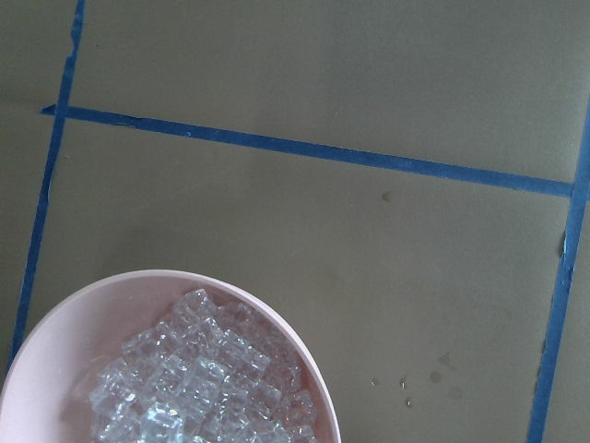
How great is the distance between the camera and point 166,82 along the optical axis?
1.121 ft

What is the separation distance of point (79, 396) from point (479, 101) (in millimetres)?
354

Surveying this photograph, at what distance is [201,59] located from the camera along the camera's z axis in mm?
338

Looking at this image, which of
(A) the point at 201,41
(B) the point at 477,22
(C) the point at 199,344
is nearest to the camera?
(C) the point at 199,344

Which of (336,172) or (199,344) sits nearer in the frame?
(199,344)

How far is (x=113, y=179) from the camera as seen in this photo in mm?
346

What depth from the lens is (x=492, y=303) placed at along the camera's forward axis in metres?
0.303

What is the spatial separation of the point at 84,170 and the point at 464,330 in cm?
32.1

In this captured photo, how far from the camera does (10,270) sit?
1.173 ft

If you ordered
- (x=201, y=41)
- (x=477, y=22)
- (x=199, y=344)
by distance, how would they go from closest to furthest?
(x=199, y=344), (x=477, y=22), (x=201, y=41)

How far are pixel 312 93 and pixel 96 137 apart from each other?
18.1 centimetres

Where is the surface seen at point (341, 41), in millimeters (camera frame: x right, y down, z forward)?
(34, -136, 323)

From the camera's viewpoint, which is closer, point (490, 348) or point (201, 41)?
point (490, 348)

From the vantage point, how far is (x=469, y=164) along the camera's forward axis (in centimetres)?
30.7

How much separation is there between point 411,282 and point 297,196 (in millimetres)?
106

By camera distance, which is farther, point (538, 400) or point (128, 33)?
point (128, 33)

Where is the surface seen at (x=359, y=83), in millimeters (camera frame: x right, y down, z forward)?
(48, -102, 320)

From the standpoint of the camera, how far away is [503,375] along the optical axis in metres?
0.300

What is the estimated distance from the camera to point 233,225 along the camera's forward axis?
1.086ft

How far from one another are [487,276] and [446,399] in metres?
0.093

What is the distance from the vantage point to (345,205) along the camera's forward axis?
31.9 centimetres

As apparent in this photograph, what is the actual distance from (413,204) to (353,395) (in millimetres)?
147

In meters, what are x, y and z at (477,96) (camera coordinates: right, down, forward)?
(0.131, -0.089, 0.308)
